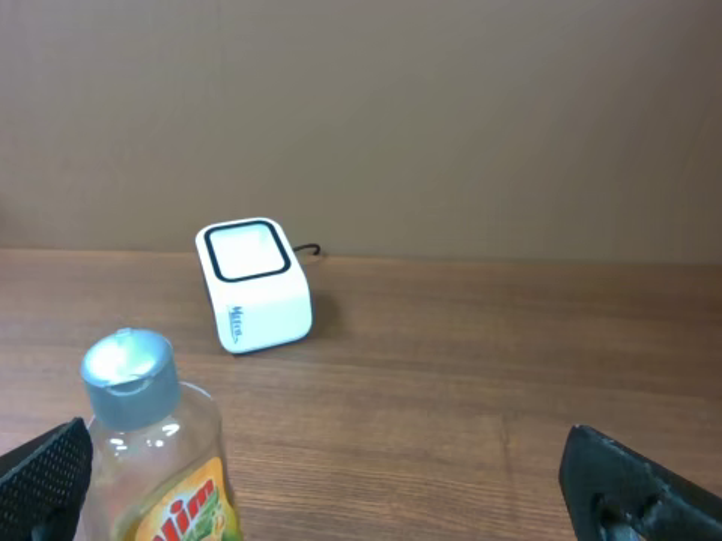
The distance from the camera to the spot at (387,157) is 57.9cm.
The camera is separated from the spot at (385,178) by 59.1cm.
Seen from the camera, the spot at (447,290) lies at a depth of 55.4cm.
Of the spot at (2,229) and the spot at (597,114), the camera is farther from the spot at (2,229).
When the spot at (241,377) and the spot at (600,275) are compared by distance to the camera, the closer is the spot at (241,377).
